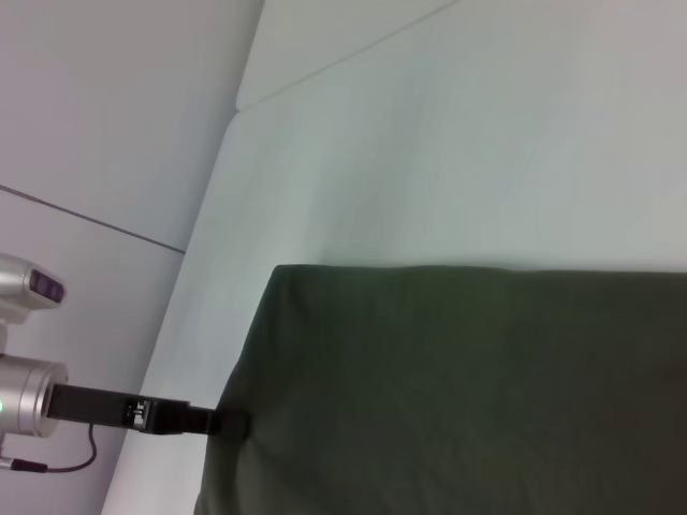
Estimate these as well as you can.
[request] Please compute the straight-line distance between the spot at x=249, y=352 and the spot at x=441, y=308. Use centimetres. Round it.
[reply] 23 cm
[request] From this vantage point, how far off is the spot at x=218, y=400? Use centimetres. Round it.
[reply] 64 cm
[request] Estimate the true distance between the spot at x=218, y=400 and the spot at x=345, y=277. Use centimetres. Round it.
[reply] 23 cm
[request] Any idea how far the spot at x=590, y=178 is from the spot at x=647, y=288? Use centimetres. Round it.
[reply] 8 cm
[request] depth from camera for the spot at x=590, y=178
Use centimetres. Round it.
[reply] 35 cm
